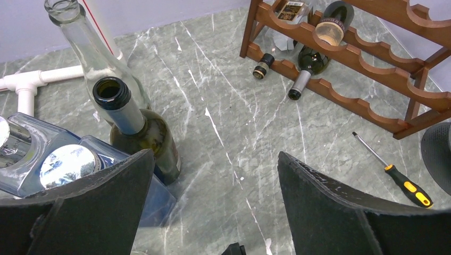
fingertip-to-blue bottle @ column 75, row 160 lateral offset (inches) = left 3.6
depth at the wine rack @ column 409, row 17 (inches) = 13.3
the wine rack @ column 409, row 17 horizontal side vs hand = right
